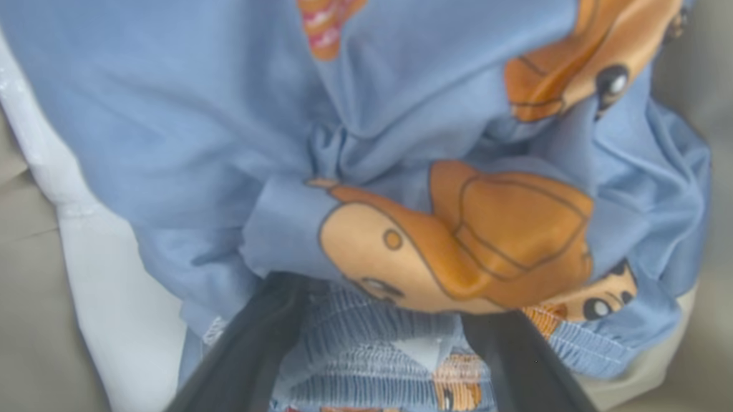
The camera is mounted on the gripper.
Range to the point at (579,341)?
4.2 inches
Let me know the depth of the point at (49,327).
6.5 inches
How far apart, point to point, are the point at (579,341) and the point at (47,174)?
8.9 inches
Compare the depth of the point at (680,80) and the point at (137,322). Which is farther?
the point at (137,322)
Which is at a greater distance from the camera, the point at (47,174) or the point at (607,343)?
the point at (47,174)
